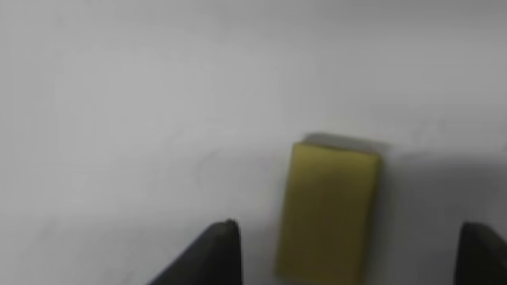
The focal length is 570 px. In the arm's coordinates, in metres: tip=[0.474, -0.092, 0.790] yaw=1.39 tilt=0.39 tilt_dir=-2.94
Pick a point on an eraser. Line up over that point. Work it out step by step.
Eraser: pixel (328, 216)
Going straight down, the gripper lands at: (351, 248)
Offset right in the picture ≈ -0.005 m
Offset up in the picture ≈ 0.007 m
Picture right, in the arm's axes = (cos(yaw), sin(yaw)) = (cos(1.39), sin(1.39)) = (0.180, 0.984)
Picture up, in the arm's axes = (-sin(yaw), cos(yaw)) = (-0.984, 0.180)
Move = offset right × picture right + offset up × picture up = -0.005 × (0.180, 0.984) + 0.007 × (-0.984, 0.180) = (-0.008, -0.004) m
New position = tip + move = (0.474, -0.092) + (-0.008, -0.004) = (0.466, -0.096) m
Length of the move = √((-0.008)² + (-0.004)²) = 0.009 m
Lined up before the move (within 0.02 m)? 0.009 < 0.02, so yes
